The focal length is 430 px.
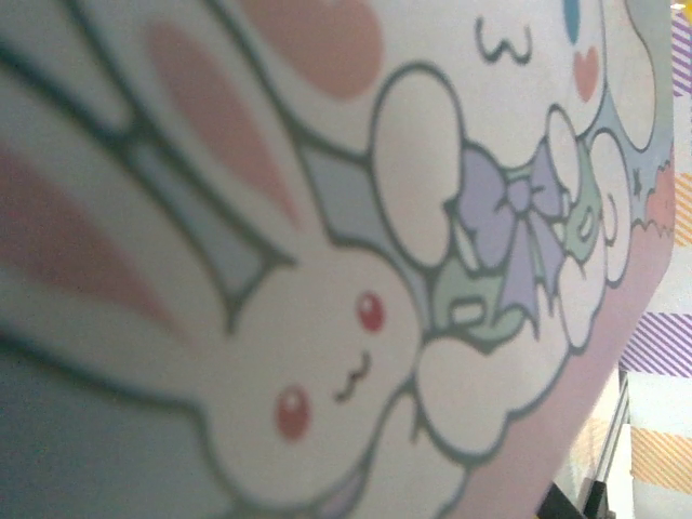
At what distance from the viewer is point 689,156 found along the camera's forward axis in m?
0.490

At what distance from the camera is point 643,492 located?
61.7 cm

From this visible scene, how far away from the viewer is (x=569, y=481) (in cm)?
35.2

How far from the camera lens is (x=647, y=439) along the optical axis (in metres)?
0.596
